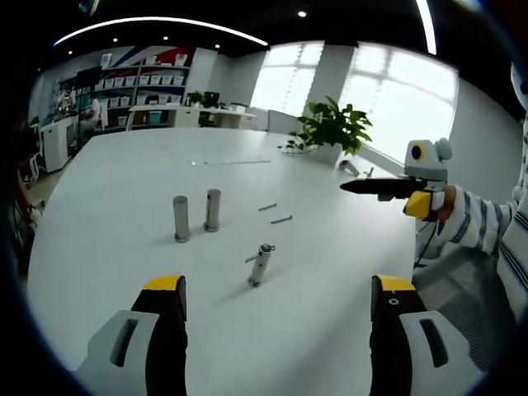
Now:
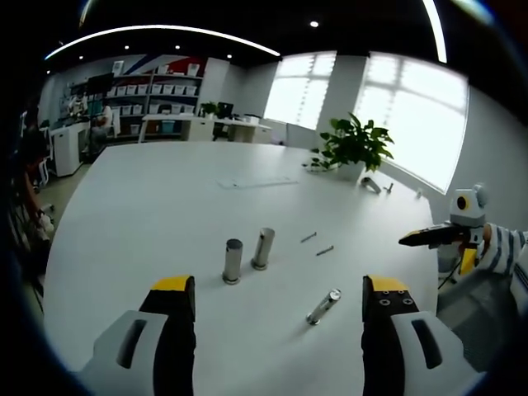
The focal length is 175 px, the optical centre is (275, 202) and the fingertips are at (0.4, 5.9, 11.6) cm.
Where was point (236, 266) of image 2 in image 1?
[183, 222]
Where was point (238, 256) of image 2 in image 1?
[184, 212]
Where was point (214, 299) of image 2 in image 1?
[162, 255]
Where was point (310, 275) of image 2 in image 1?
[261, 239]
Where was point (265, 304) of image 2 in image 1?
[209, 261]
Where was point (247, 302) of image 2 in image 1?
[192, 258]
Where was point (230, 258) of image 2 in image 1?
[177, 214]
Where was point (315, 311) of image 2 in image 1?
[253, 271]
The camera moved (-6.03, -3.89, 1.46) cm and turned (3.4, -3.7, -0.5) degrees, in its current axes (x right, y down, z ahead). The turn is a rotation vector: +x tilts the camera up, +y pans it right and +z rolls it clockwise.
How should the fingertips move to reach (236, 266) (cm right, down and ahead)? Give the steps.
In image 1: (183, 222)
Lens distortion: too large to triangulate
Depth ≈ 19.9 cm
Right of the camera ≈ -4.8 cm
Down from the camera ≈ 7.8 cm
From the fingertips = (right, down, depth) - fingertips = (-4.8, 7.8, 19.9) - (0.4, 5.9, 11.6) = (-5.2, 1.9, 8.3) cm
Is that point where the fingertips would close? no
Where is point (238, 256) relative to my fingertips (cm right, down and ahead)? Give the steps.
In image 1: (184, 212)
Lens distortion: too large to triangulate
Depth ≈ 19.2 cm
Right of the camera ≈ -4.4 cm
Down from the camera ≈ 6.3 cm
From the fingertips = (right, down, depth) - fingertips = (-4.4, 6.3, 19.2) - (0.4, 5.9, 11.6) = (-4.8, 0.4, 7.6) cm
Is that point where the fingertips would close? no
